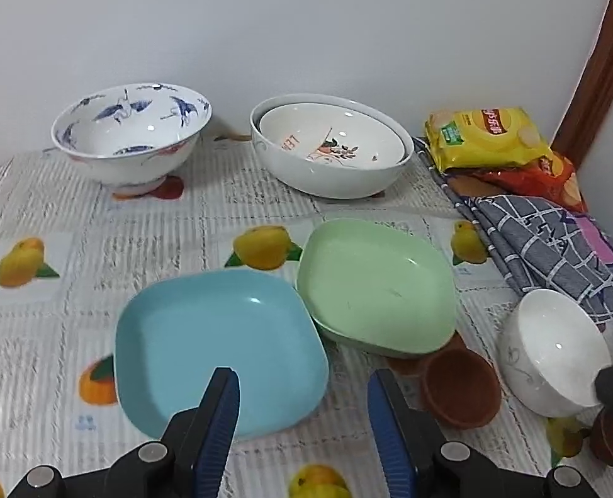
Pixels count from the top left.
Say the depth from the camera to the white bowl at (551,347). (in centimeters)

Around 31.9cm.

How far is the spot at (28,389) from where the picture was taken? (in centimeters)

22.8cm.

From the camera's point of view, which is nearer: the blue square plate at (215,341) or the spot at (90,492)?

The spot at (90,492) is the nearer one.

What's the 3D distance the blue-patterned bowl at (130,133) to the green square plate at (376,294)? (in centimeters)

Close to 35.6cm.

